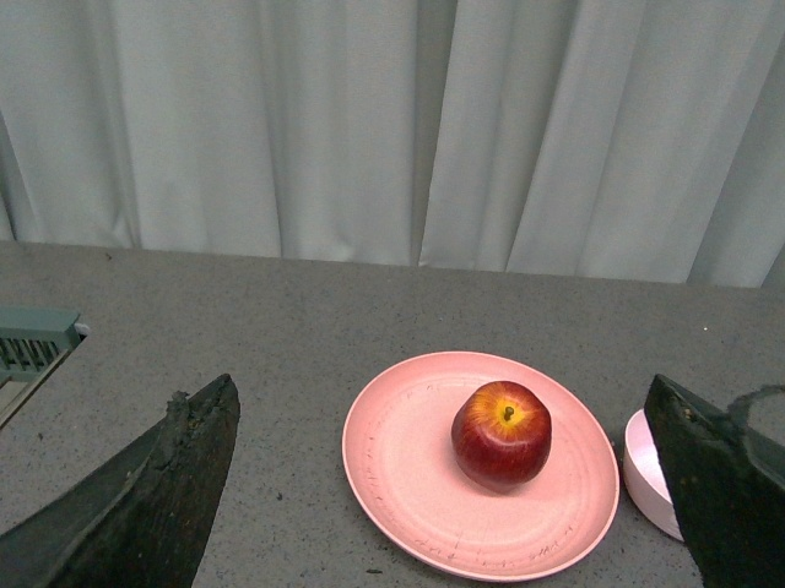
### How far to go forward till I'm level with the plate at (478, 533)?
6.0 inches

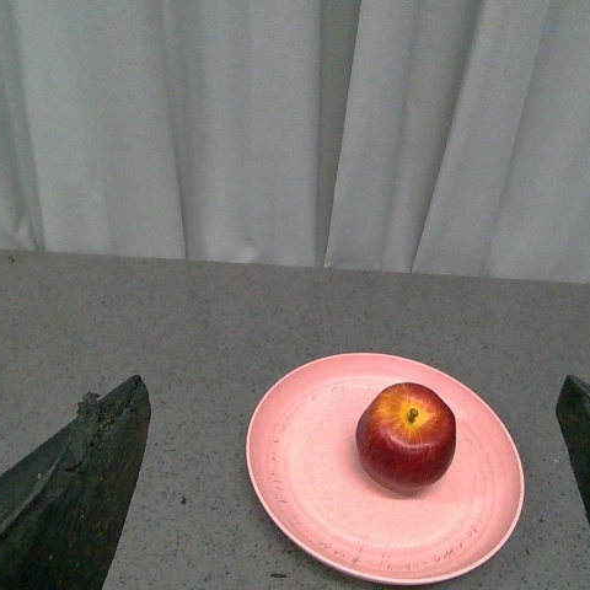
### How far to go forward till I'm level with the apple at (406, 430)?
7.5 inches

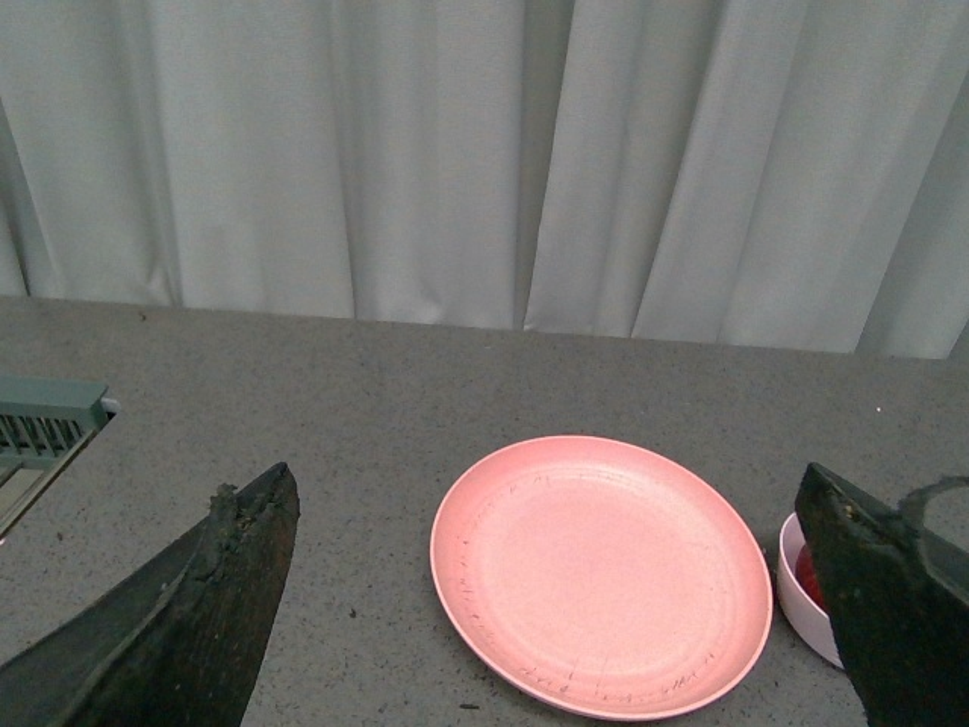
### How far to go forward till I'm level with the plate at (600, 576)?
8.3 inches

